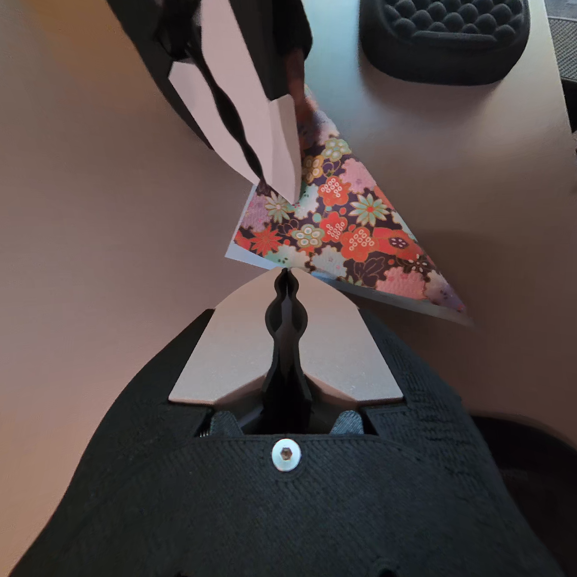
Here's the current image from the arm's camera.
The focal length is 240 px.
Operator: The surface at x=537, y=54 — depth?
Robot: The surface at x=537, y=54 sits about 19.8 cm away.
Operator: Give the depth of the surface at x=291, y=258 relative to the camera.
Robot: Depth: 15.0 cm.
Operator: Quick check: how far is the surface at x=239, y=188 from the surface at x=537, y=54?
Robot: Just about 26.9 cm.
Operator: Which object, the surface at x=479, y=257 or the surface at x=288, y=428, has more distance to the camera?
Robot: The surface at x=479, y=257.
Operator: Estimate the camera's range to the surface at x=239, y=188.
Robot: Around 16.7 cm.
Operator: The surface at x=363, y=450 vs the surface at x=306, y=215: is the first one nearer the camera?
Robot: Yes.
